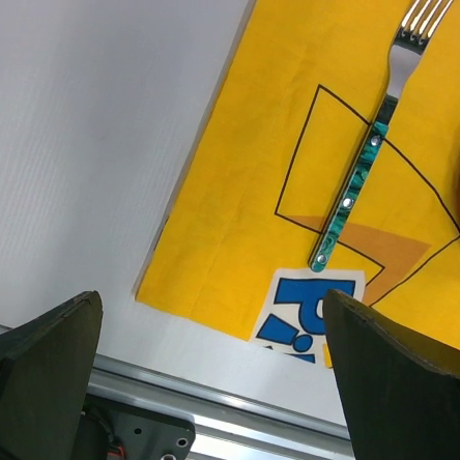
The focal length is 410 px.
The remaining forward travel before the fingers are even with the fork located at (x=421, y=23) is 20 cm.
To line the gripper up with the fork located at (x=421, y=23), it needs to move 14 cm right.
